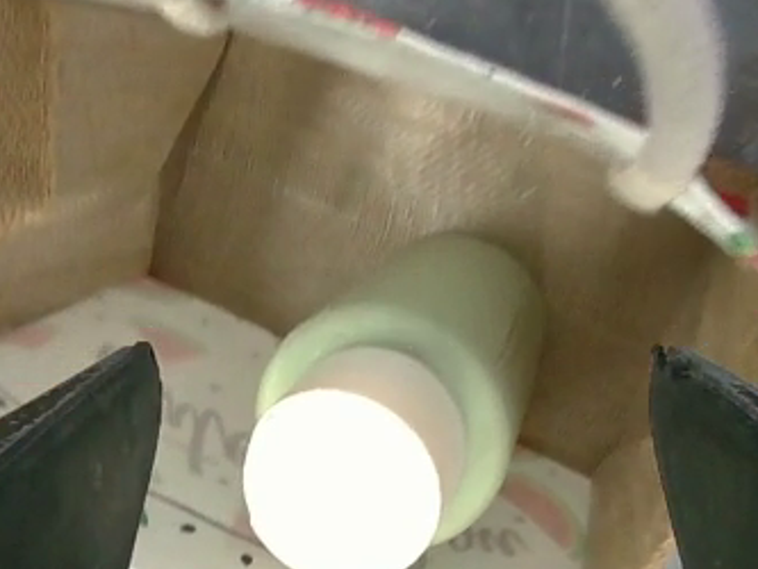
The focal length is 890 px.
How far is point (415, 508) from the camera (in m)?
0.193
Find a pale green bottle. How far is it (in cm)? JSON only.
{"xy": [394, 397], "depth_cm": 19.8}
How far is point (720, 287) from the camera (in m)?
0.277
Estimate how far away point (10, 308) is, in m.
0.268
